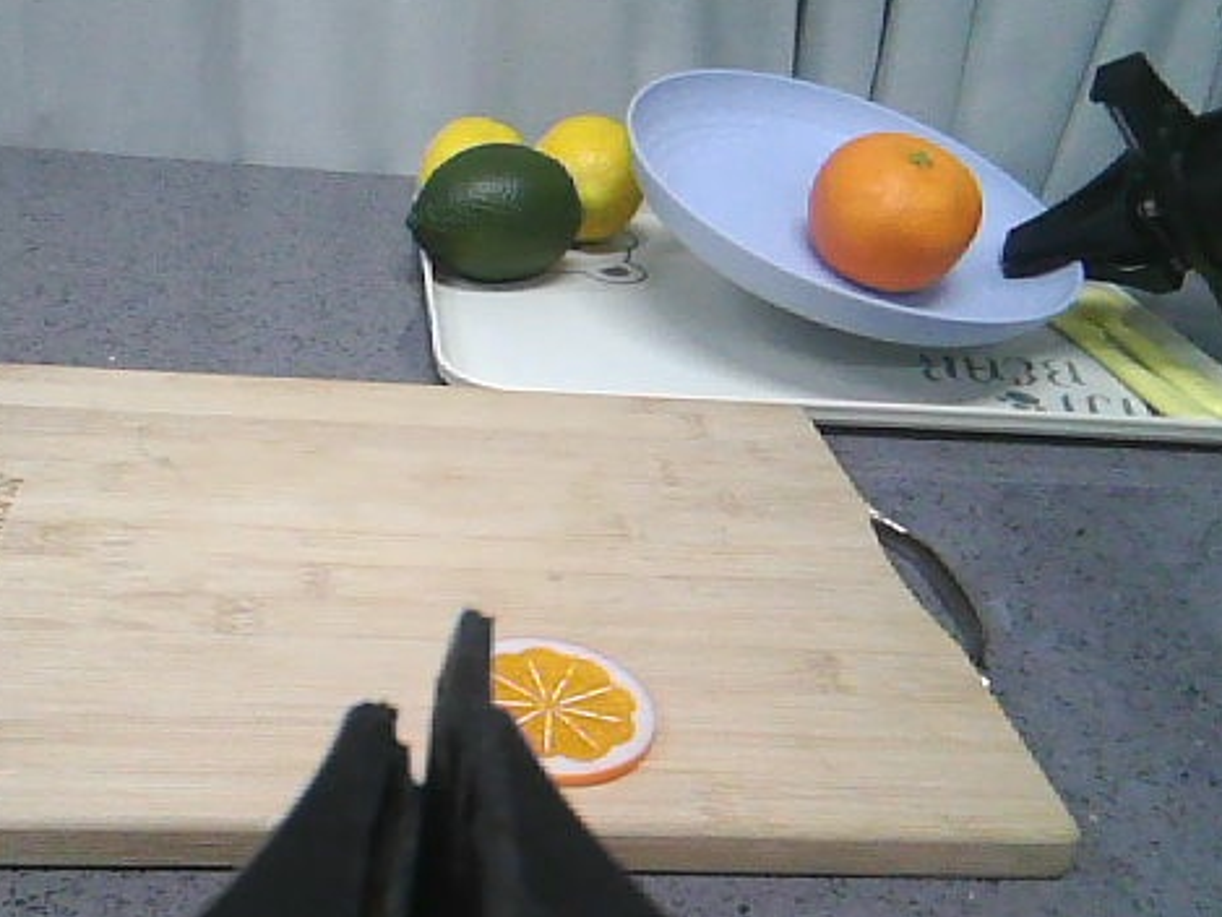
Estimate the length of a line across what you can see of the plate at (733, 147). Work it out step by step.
Real size ~ 22.0 cm
Opposite edges: (628, 125), (1068, 301)
Size in the image = sqrt((1068 - 628)**2 + (301 - 125)**2) = 474 px
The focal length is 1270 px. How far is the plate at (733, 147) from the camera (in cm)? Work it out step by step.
Depth = focal length * real size / size in the image = 1270 * 22.0 / 474 = 58.9 cm
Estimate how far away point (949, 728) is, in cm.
36.4
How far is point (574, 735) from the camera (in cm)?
34.0
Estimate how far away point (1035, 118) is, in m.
0.82
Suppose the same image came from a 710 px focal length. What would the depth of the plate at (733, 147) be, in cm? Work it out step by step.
Depth = focal length * real size / size in the image = 710 * 22.0 / 474 = 33.0 cm
